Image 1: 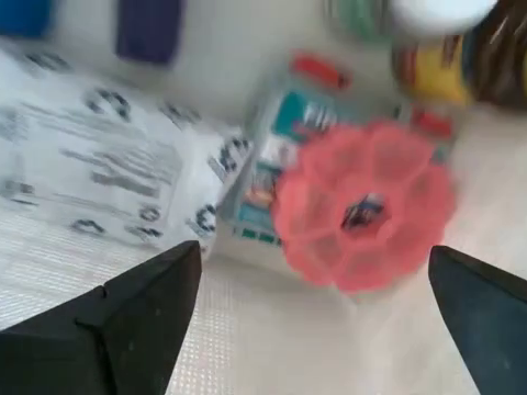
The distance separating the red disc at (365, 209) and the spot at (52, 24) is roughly 23cm.
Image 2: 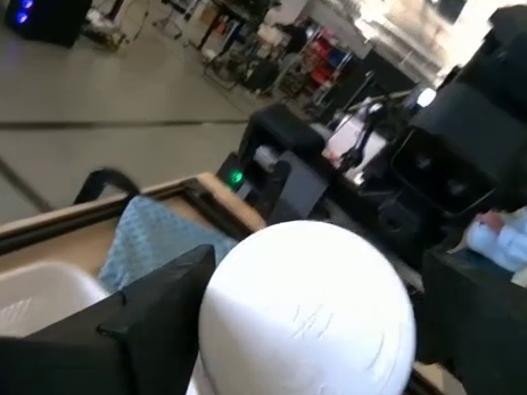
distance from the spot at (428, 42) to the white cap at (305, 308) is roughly 526cm
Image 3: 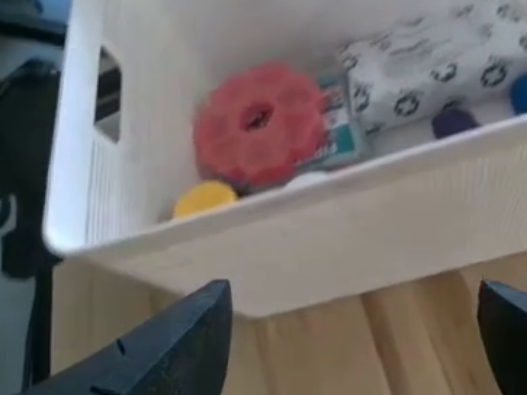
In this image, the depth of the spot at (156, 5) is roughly 45cm.
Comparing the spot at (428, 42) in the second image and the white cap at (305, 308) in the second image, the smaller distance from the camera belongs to the white cap at (305, 308) in the second image.
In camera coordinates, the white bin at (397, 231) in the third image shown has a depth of 28cm.
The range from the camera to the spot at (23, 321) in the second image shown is 22cm.
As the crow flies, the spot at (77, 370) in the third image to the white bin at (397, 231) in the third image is 24cm.
